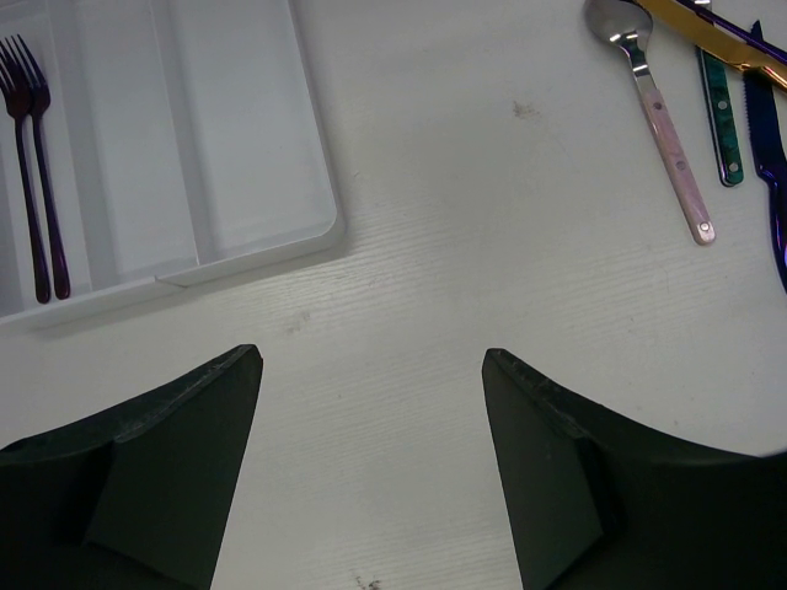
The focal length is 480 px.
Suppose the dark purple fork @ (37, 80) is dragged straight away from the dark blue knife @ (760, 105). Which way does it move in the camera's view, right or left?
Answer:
Left
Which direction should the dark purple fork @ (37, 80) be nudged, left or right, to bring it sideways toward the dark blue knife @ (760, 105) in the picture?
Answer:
Right
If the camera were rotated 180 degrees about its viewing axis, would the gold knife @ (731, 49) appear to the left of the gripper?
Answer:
Yes
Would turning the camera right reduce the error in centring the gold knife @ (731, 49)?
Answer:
Yes
